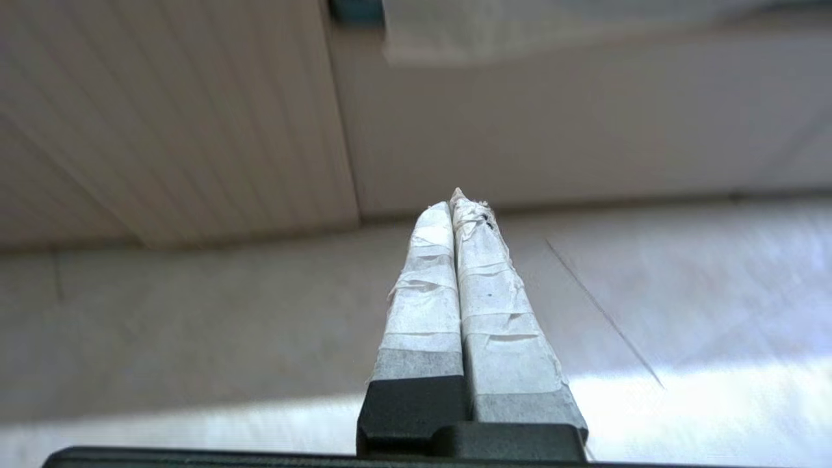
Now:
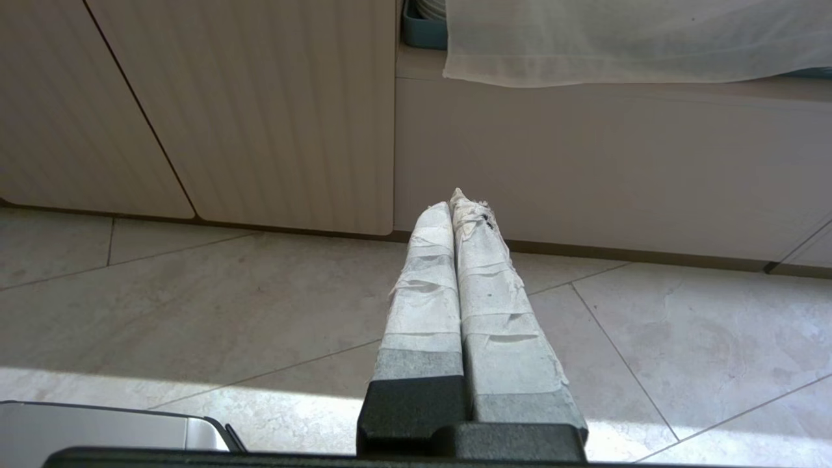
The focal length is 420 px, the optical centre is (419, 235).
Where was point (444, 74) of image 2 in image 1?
[385, 52]
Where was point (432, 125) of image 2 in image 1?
[381, 109]
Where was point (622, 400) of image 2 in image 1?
[606, 353]
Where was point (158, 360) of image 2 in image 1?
[139, 393]
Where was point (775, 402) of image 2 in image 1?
[745, 329]
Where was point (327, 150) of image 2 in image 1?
[272, 151]
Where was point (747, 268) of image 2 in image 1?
[714, 199]
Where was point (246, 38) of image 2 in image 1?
[150, 46]
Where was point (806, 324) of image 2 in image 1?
[770, 246]
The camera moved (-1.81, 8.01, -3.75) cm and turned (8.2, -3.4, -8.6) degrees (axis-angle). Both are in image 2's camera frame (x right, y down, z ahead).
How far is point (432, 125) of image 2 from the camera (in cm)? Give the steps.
Match in image 1: (381, 109)
Lens distortion: small
Corrected for the turn = (381, 109) rotated by (-8.2, 3.4, 8.6) degrees = (421, 170)
Shift in y = 170 − 125 = 45 px
Pixels from centre = 170 − 235 = -65 px
Depth = (focal length × move down − pixels from centre × move ahead) / shift = (420 × 8.01 − (-65) × (-3.75)) / 45 = (3364.2 − 243.75) / 45 = 3120.45 / 45 = 69.3 cm
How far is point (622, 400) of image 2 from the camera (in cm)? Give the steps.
Match in image 1: (606, 353)
Lens distortion: small
Corrected for the turn = (606, 353) rotated by (-8.2, 3.4, 8.6) degrees = (622, 457)
Shift in y = 457 − 400 = 57 px
Pixels from centre = 457 − 235 = 222 px
Depth = (focal length × move down − pixels from centre × move ahead) / shift = (420 × 8.01 − 222 × (-3.75)) / 57 = (3364.2 − (-832.5)) / 57 = 4196.7 / 57 = 73.6 cm
